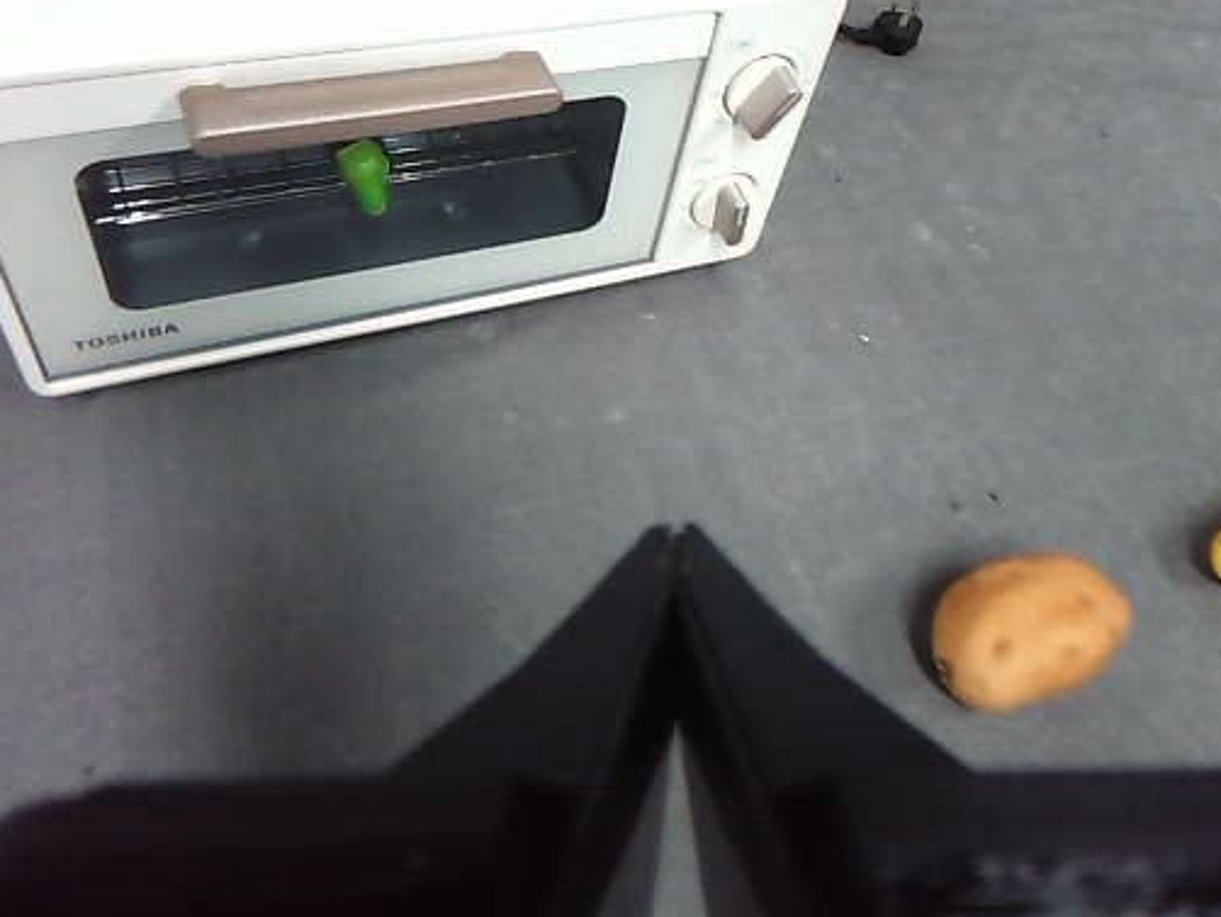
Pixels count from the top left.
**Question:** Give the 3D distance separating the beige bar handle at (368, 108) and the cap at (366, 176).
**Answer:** 8.0cm.

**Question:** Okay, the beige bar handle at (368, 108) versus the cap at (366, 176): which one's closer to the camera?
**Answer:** The beige bar handle.

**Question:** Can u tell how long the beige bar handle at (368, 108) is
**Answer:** 13.2cm.

